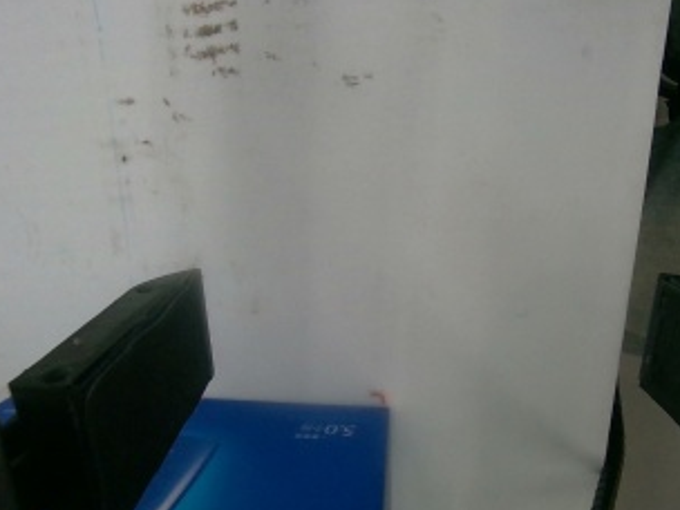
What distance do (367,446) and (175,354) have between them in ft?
0.671

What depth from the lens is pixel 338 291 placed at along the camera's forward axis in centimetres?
29.0

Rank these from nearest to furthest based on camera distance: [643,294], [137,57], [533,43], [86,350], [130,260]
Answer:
[86,350] → [533,43] → [137,57] → [130,260] → [643,294]

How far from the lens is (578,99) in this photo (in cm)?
24.9

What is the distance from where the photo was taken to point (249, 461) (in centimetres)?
25.8

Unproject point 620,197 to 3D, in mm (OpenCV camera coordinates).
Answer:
(156, -32, 258)

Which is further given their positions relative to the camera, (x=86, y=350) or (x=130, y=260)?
(x=130, y=260)

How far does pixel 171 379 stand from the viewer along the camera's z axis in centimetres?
8.5

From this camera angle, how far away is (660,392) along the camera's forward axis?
8.5 centimetres

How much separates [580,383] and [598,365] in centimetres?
1.5

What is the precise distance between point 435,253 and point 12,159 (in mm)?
252

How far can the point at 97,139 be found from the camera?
0.286 metres

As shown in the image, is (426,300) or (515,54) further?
(426,300)

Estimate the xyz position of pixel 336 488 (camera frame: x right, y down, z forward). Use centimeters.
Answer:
(-0.1, 11.4, 23.7)

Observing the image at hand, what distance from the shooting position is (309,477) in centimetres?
24.5

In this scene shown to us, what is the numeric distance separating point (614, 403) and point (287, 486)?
20.7 cm

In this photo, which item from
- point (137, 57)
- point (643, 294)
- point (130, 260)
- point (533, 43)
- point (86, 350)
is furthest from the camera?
point (643, 294)

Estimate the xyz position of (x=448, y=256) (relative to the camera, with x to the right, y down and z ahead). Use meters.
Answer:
(0.063, 0.001, 0.277)

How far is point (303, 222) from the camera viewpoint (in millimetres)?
283

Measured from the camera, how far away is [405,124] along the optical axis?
263mm

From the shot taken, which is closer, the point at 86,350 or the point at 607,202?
the point at 86,350

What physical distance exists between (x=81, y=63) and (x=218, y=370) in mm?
193
